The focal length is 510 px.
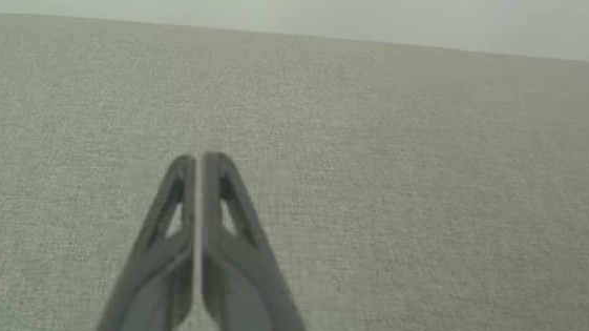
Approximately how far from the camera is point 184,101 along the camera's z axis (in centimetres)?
33.0

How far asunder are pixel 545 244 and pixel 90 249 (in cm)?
22.4

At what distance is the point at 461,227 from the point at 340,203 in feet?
0.201

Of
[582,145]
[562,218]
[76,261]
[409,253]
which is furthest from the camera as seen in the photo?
[582,145]

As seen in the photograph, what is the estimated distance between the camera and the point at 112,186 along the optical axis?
0.254 m

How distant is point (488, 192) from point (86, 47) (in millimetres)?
303

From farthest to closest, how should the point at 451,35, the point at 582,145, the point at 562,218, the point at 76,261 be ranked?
1. the point at 451,35
2. the point at 582,145
3. the point at 562,218
4. the point at 76,261

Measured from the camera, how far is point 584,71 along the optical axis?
1.652 feet

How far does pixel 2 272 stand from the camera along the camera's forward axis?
0.202 meters

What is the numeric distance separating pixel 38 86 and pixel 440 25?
514 mm

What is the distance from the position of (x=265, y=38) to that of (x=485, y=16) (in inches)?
13.86

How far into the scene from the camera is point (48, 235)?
222mm

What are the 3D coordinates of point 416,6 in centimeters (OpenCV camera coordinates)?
(14.6, -19.5, 65.7)

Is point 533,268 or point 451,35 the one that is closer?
point 533,268

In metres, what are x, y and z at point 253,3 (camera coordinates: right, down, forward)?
(-0.050, -0.199, 0.622)

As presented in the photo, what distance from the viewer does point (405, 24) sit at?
0.669 meters

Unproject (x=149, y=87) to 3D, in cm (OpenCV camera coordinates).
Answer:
(-10.0, -5.4, 34.1)

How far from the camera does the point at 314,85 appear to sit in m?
0.380

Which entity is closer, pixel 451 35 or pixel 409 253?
pixel 409 253

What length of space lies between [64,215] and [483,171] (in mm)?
237

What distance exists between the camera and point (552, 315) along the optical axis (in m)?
0.247

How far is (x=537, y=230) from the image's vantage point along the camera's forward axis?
0.288 metres

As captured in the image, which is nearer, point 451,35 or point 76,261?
point 76,261
